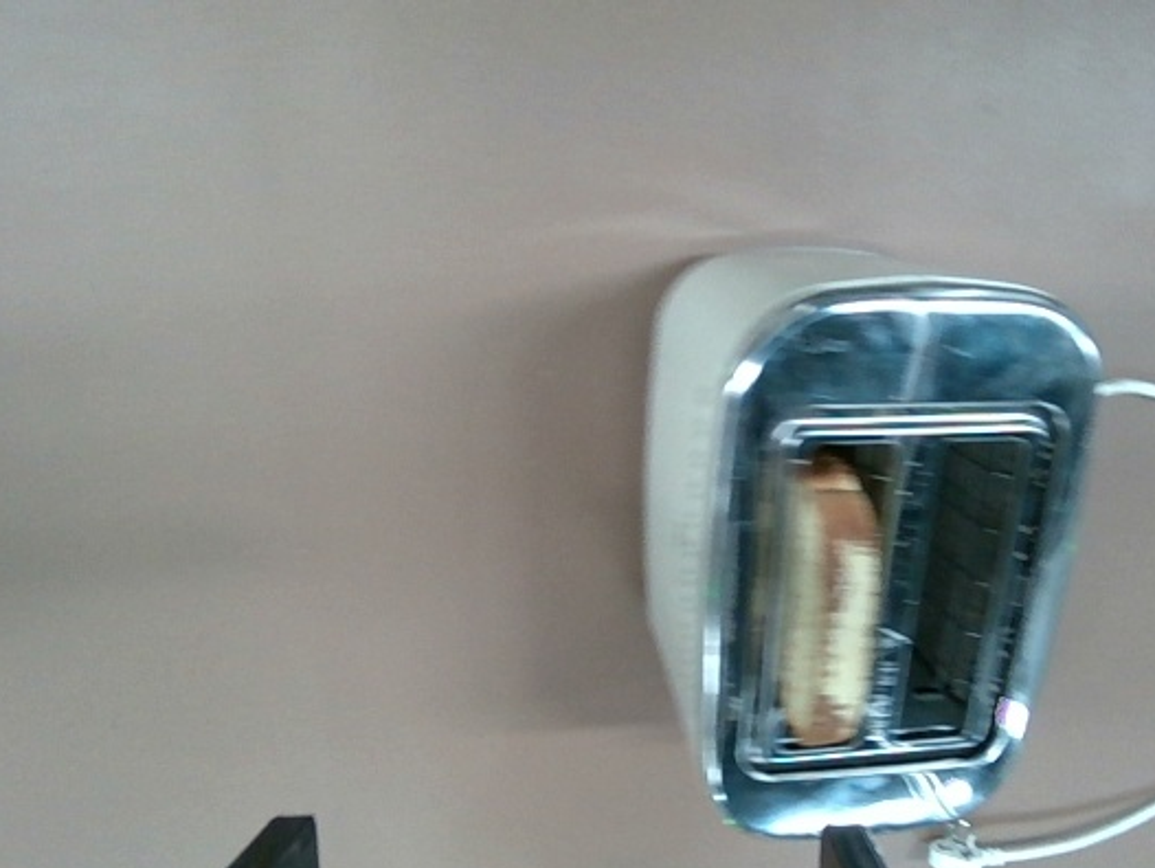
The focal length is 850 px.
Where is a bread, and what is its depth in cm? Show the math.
Pixel: (835, 537)
Endpoints: (826, 744), (837, 456)
Span in pixels = sqrt((837 - 826)**2 + (744 - 456)**2) = 288 px
Real span ~ 11.0 cm
Depth = focal length * real span / span in pixels = 850 * 11.0 / 288 = 32.5 cm
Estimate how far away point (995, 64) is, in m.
0.441
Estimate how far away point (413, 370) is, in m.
0.459
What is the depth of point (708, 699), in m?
0.360
